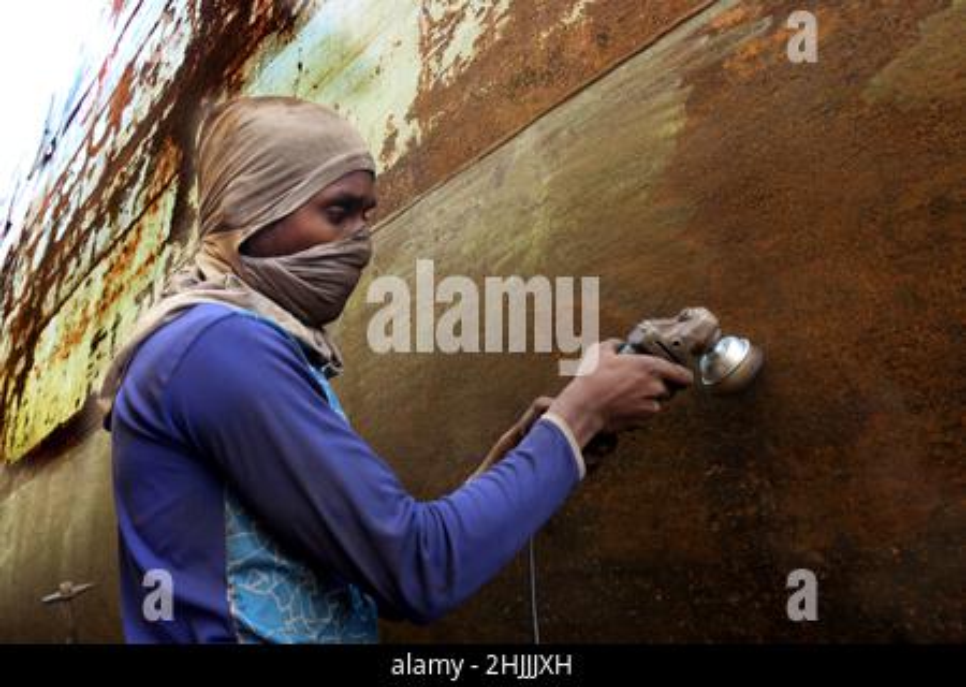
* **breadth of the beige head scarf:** 25 centimeters
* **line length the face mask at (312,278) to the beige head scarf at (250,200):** 11 centimeters
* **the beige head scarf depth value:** 150 centimeters
